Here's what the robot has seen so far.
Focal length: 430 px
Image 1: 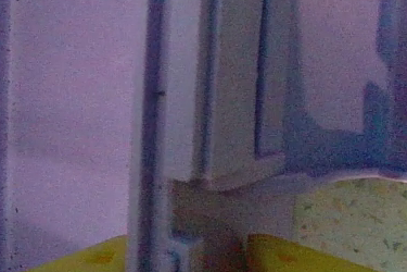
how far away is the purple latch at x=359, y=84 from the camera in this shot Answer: 10.8 centimeters
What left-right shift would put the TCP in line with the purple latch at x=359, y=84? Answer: 4.2 centimeters right
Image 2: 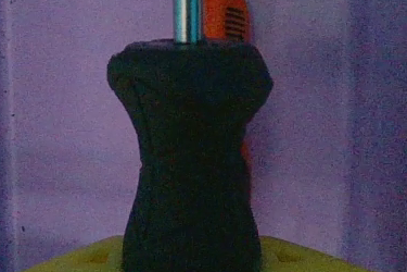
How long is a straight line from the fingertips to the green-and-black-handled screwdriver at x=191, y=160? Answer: 3.7 centimeters
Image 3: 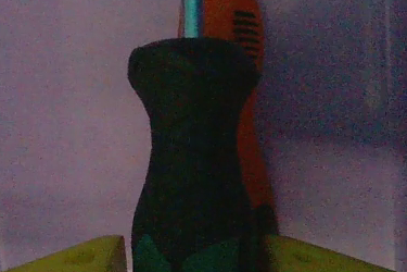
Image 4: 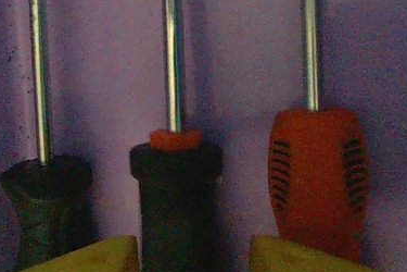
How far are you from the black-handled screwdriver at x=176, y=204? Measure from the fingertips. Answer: 1.3 centimeters
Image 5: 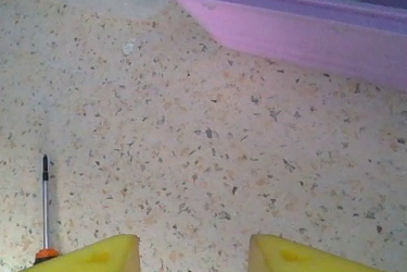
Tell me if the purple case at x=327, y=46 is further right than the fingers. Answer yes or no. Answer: yes
